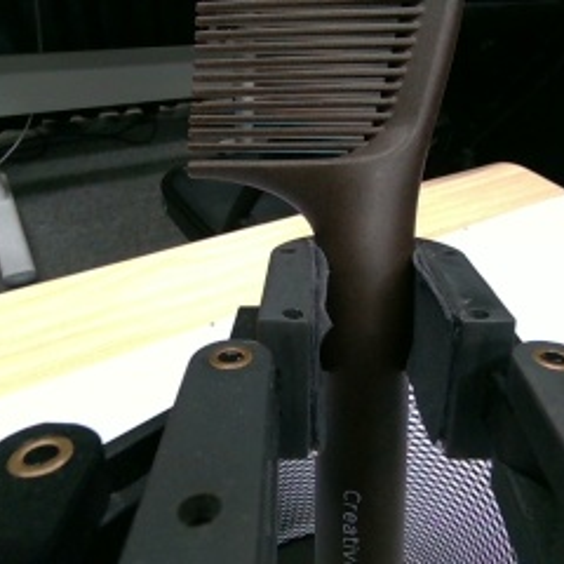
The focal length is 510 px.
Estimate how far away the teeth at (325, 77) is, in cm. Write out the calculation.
Actual span ≈ 4.0 cm
Endpoints: (196, 77), (403, 77)
Span in the image = 403 − 196 = 207 px
Depth = focal length × actual span ÷ span in the image = 510 × 4.0 ÷ 207 = 9.9 cm
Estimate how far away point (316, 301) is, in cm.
8.7
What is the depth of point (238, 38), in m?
0.096
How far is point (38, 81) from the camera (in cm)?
128.5
